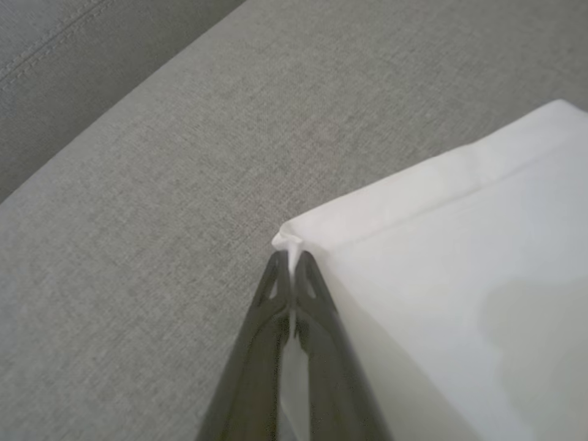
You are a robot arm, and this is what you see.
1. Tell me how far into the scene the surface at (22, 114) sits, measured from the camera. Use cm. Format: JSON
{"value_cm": 21.7}
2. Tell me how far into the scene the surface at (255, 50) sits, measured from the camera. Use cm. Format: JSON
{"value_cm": 14.9}
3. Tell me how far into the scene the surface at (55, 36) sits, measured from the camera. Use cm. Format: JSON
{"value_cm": 21.5}
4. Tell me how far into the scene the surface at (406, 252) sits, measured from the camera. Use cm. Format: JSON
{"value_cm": 9.7}
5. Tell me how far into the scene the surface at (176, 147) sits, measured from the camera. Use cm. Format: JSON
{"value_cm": 12.8}
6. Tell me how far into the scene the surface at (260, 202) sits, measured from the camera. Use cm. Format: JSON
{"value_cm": 11.2}
